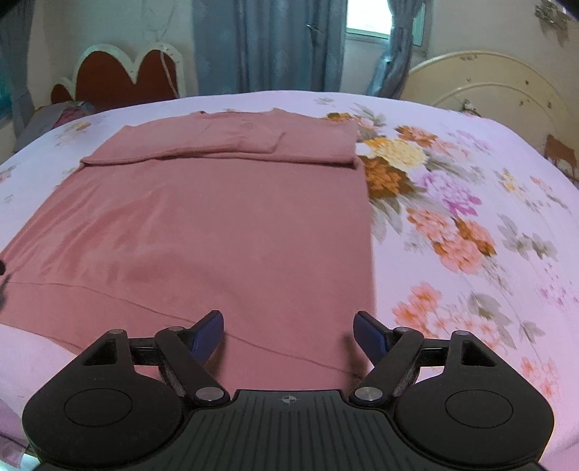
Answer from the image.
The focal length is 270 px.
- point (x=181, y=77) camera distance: 1340 millimeters
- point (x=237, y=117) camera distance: 518 millimeters
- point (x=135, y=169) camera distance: 353 millimeters
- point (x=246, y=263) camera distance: 227 millimeters
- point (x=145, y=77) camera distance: 1317 millimeters
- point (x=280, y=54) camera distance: 1189 millimeters
